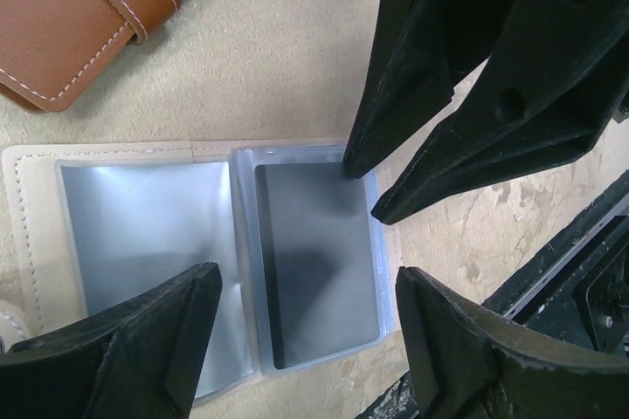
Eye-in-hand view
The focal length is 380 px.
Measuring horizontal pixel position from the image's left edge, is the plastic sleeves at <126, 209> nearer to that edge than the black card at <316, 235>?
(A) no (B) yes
B
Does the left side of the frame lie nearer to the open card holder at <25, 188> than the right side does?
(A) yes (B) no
A
